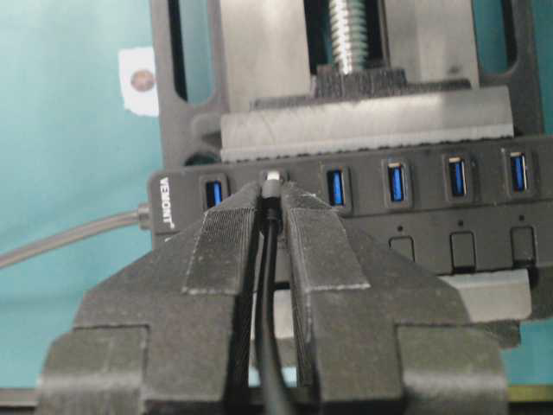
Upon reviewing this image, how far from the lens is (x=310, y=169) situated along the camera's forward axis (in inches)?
7.54

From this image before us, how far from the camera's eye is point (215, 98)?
0.772ft

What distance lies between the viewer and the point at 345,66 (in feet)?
0.670

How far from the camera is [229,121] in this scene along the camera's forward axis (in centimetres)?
19.3

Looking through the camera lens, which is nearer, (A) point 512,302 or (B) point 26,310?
(A) point 512,302

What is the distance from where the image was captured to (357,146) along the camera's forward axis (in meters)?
0.193

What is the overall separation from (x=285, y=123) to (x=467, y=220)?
70 mm

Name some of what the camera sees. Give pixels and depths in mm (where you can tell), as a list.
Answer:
- USB (272,178)
- fixed hub (422,236): 191 mm

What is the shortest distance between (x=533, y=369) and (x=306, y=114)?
153 millimetres

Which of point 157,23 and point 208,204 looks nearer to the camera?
point 208,204

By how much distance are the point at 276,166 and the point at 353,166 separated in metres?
0.026

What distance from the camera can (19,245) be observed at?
249mm

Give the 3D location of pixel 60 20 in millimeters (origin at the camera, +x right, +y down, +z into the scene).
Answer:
(-95, -86, 250)

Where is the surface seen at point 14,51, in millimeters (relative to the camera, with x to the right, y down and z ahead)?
(-116, -73, 250)

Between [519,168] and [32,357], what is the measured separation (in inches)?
8.43

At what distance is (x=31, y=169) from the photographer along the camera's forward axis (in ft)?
0.817

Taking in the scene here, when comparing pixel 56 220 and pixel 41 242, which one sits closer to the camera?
pixel 41 242

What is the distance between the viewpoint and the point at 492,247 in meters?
0.190
